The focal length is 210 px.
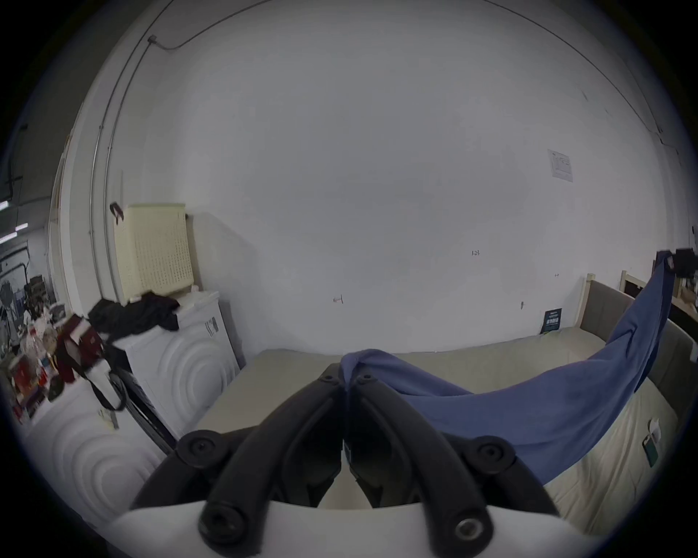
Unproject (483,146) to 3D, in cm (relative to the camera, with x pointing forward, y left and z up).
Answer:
(68.6, -62.0, 61.4)

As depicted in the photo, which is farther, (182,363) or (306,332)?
(306,332)

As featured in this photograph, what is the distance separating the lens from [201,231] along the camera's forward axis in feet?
3.068

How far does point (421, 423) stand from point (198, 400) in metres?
0.999

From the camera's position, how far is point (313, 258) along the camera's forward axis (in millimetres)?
912

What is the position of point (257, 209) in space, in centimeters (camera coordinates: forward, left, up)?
(87.8, 43.6, 33.6)

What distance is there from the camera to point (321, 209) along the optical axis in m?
0.852

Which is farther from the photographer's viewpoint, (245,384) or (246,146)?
(246,146)

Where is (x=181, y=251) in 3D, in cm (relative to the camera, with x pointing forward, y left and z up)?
(83.3, 87.0, 14.7)

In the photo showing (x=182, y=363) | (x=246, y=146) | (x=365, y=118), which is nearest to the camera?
(x=182, y=363)

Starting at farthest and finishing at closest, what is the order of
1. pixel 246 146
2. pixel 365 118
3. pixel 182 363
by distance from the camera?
1. pixel 246 146
2. pixel 365 118
3. pixel 182 363

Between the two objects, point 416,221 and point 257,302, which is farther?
point 257,302

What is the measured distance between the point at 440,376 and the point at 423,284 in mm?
405

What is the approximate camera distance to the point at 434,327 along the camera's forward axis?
929mm

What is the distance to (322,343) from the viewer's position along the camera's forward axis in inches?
39.97

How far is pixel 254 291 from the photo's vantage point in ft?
3.243

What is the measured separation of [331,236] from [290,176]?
0.333 m

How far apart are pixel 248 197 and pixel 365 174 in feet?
1.828

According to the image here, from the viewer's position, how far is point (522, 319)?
0.869 metres

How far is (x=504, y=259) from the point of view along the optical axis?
2.658 feet

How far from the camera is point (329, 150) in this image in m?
0.777

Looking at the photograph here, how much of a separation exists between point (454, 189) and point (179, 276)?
1375 millimetres

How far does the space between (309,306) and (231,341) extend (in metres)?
0.602
